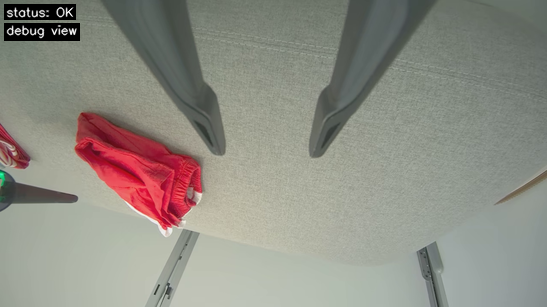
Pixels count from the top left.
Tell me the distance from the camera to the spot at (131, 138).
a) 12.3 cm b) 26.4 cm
b
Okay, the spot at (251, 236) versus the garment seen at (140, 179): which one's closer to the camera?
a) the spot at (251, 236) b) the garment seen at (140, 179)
b
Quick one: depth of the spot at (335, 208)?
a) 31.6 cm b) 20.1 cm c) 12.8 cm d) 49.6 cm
a
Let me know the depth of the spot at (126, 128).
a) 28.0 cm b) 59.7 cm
a
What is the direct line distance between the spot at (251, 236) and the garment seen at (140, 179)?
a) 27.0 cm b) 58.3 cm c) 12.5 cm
a
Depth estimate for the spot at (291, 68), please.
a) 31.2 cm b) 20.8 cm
b
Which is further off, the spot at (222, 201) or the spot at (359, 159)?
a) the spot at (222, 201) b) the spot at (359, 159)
a
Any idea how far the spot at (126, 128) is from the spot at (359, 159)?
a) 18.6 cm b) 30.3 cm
b
